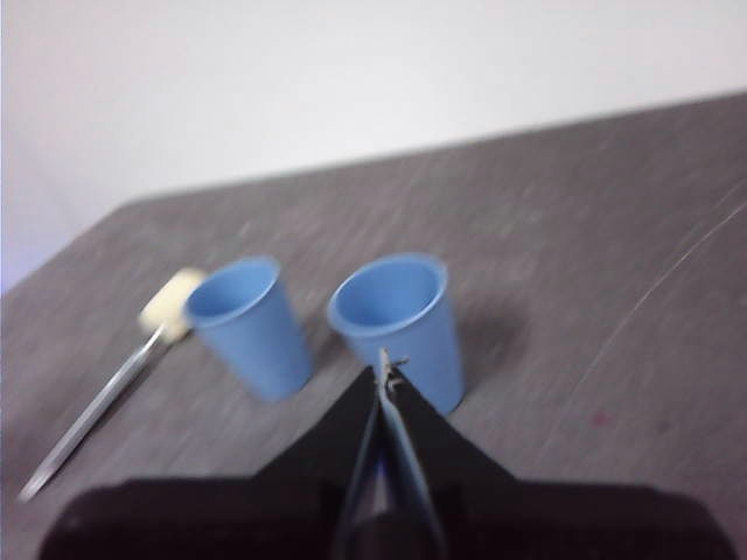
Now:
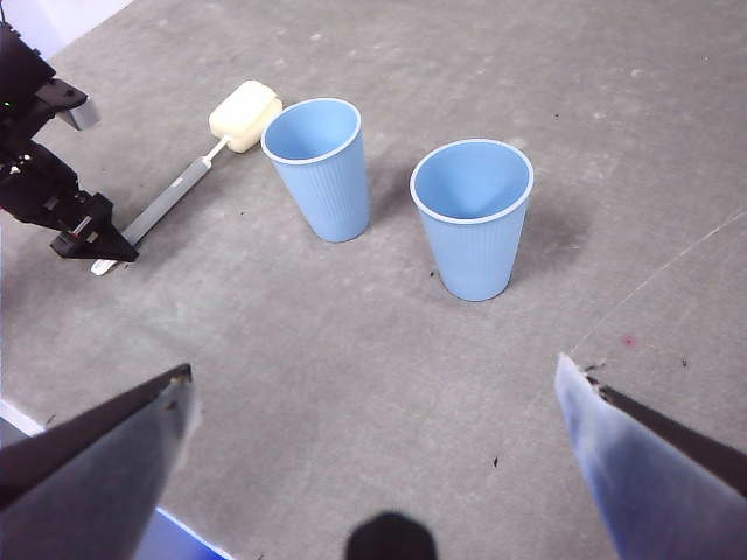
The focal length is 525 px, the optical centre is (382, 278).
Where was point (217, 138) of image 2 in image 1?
[152, 332]
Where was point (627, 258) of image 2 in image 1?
[571, 340]
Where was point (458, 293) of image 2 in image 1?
hidden
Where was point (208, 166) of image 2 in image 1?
[143, 358]
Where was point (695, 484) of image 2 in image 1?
on the gripper
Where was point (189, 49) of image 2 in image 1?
[125, 267]
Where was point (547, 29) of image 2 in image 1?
[445, 178]
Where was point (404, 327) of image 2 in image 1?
hidden
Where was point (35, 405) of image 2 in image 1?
out of view
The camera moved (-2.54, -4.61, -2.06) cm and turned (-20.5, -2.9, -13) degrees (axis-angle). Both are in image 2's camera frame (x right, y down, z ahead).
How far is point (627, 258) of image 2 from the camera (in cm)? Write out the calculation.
Match in image 1: (571, 340)
Lens distortion: small
With the camera's turn undone = (571, 340) rotated by (20.5, 2.9, 13) degrees = (605, 196)
Shift in y = 196 − 258 = -62 px
Pixels from centre = 196 − 278 = -82 px
Depth = (focal length × move down − pixels from centre × move ahead) / shift = (525 × (-4.61) − (-82) × (-2.06)) / (-62) = (-2420.25 − 168.92) / (-62) = -2589.17 / (-62) = 41.8 cm
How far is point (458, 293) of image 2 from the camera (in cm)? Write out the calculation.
Match in image 1: hidden, so can't triangulate
Estimated depth ≈ 42.2 cm
